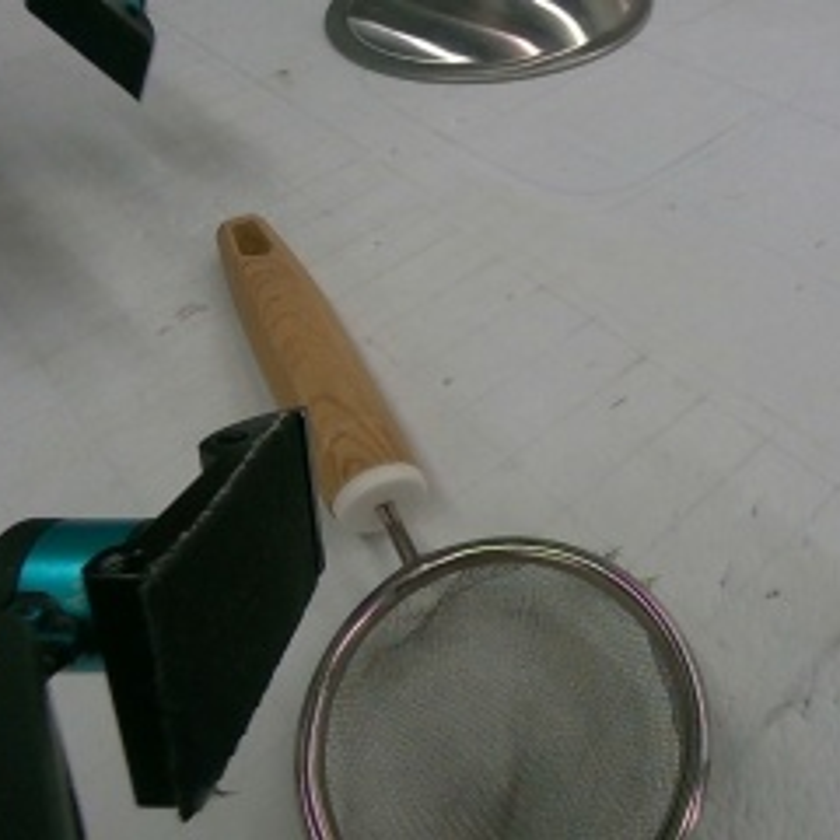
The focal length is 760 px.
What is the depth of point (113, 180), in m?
0.27
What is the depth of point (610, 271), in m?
0.22
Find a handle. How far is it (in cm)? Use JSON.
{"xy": [309, 362], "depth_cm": 17.7}
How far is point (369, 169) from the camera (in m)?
0.27
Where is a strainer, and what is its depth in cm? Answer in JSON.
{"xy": [505, 705], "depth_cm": 14.4}
